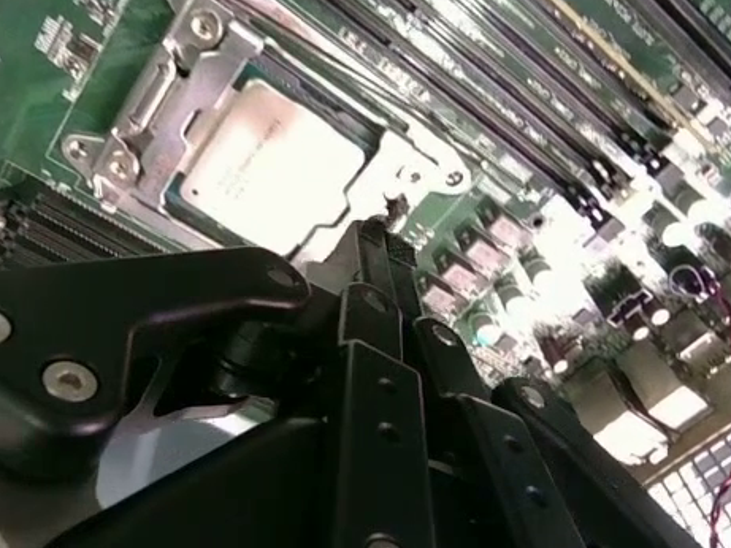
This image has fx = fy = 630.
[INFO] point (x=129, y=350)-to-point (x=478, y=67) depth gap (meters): 0.092
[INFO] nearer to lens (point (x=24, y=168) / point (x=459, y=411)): point (x=459, y=411)
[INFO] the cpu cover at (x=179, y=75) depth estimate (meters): 0.162
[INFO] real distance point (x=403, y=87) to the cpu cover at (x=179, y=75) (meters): 0.060
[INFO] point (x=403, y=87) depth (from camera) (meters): 0.174
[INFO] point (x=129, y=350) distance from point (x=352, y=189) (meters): 0.112
